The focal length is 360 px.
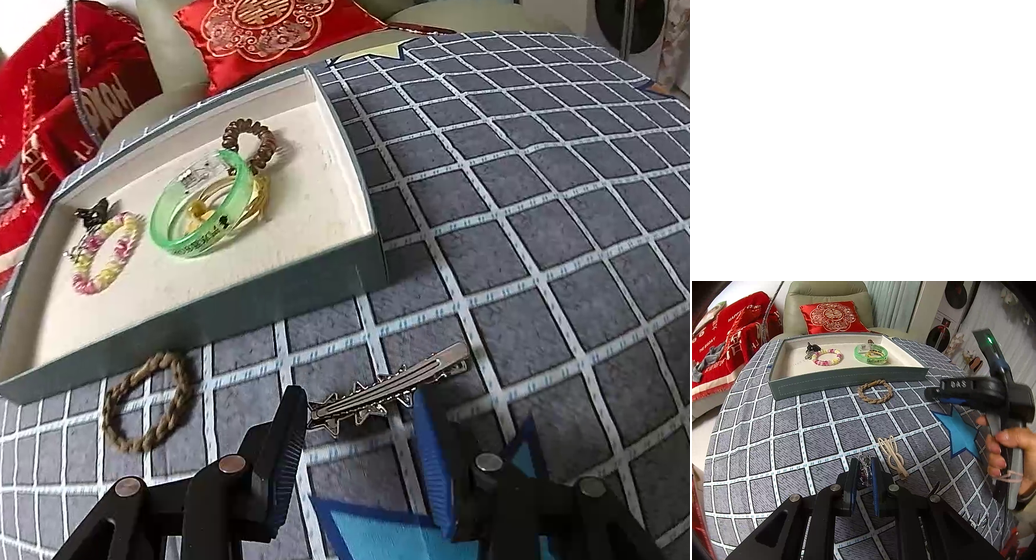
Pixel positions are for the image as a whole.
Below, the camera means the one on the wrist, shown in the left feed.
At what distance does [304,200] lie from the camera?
0.664 ft

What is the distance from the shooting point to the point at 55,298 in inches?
8.82

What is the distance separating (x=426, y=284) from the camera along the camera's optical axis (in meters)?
0.154

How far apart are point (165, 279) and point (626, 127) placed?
34.0 centimetres

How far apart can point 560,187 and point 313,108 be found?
0.200m

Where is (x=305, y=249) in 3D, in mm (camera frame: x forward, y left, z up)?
(180, 20, 15)

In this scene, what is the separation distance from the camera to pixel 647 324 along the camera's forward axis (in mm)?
115

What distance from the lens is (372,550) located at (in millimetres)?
97

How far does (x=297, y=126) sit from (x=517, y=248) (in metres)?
0.190

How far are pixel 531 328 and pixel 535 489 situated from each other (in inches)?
3.04

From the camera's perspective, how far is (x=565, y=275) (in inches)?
5.48

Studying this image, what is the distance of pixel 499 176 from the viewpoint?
0.600ft

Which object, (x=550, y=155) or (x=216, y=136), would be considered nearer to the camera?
(x=550, y=155)

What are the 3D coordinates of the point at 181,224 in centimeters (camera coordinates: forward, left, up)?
(21.8, 10.8, 3.8)

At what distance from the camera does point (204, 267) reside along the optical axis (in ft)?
0.622

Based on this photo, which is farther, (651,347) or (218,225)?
(218,225)

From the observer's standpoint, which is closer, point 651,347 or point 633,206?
point 651,347

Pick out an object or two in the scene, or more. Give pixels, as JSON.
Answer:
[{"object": "brown coiled hair tie", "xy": [250, 139]}]
